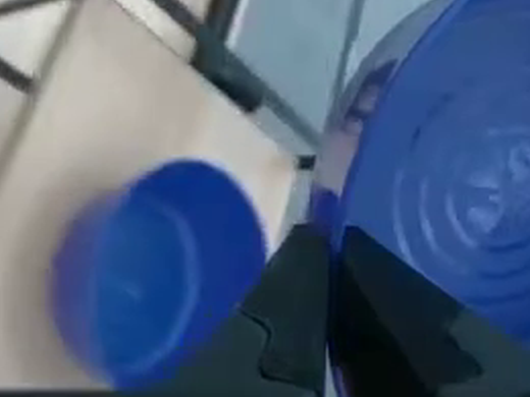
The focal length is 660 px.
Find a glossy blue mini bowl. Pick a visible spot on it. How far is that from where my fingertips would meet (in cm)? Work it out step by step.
Where the fingertips would meet: at (327, 245), depth ≈ 10.9 cm
Glossy blue mini bowl: at (160, 261), depth ≈ 34.7 cm
Ahead = object depth - fingertip depth = 34.7 - 10.9 = 23.8 cm
Right of the fingertips ≈ -6.5 cm
Down from the fingertips ≈ 4.9 cm
Straight-line distance = sqrt(ahead^2 + right^2 + down^2) = sqrt(23.8^2 + (-6.5)^2 + 4.9^2) = 25.2 cm
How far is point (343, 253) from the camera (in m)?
0.09
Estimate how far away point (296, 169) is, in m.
0.47
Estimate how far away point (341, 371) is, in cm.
9.1
